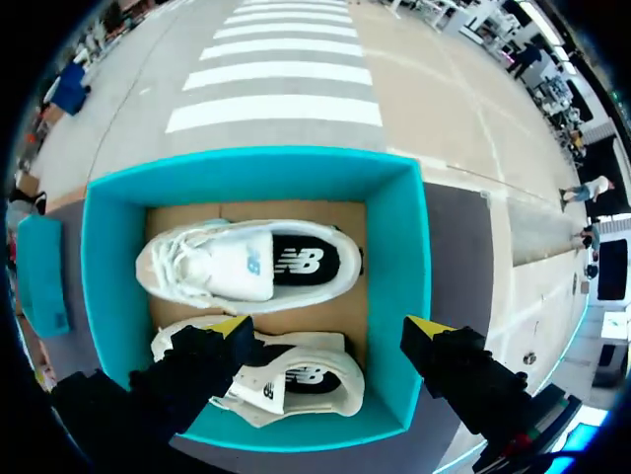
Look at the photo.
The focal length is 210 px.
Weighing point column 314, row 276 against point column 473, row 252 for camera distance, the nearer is point column 314, row 276.
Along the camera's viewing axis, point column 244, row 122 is 28 centimeters out.
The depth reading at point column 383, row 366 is 23 centimeters.
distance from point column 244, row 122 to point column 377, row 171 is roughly 25 centimeters
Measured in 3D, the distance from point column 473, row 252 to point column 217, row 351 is 44 centimeters.
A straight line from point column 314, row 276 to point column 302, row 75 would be 38 centimeters long.
